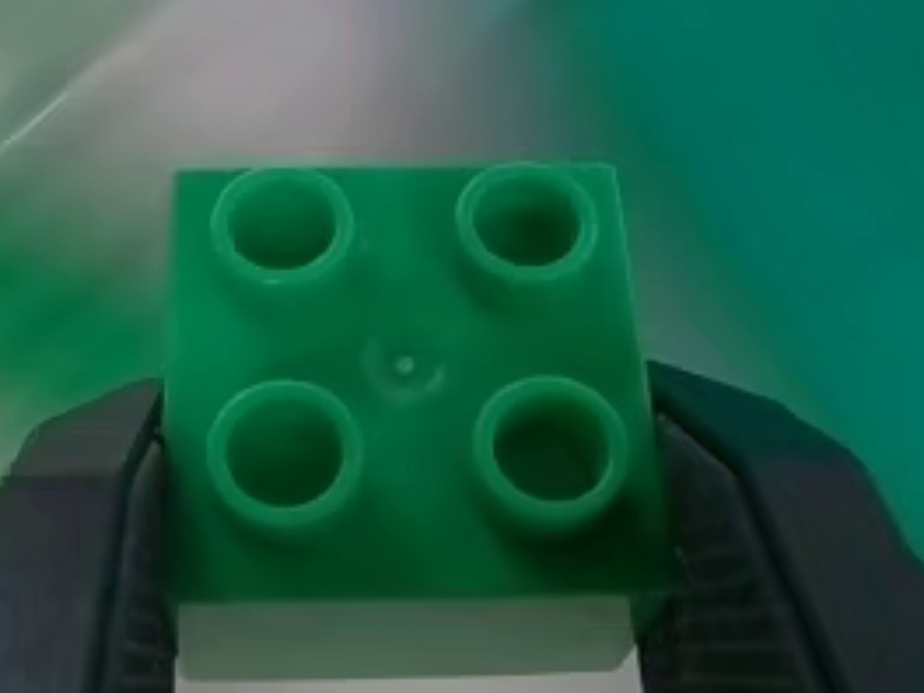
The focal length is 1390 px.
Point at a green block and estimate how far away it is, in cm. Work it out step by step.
Location: (404, 414)
Opposite edges: (411, 171), (419, 674)
Span in the image = sqrt((419 - 411)^2 + (674 - 171)^2) = 503 px
Actual span: about 3.4 cm
Distance from the camera = focal length * actual span / span in the image = 1390 * 3.4 / 503 = 9.4 cm
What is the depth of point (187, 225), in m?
0.095
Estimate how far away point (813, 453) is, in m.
0.079
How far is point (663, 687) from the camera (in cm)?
8.7
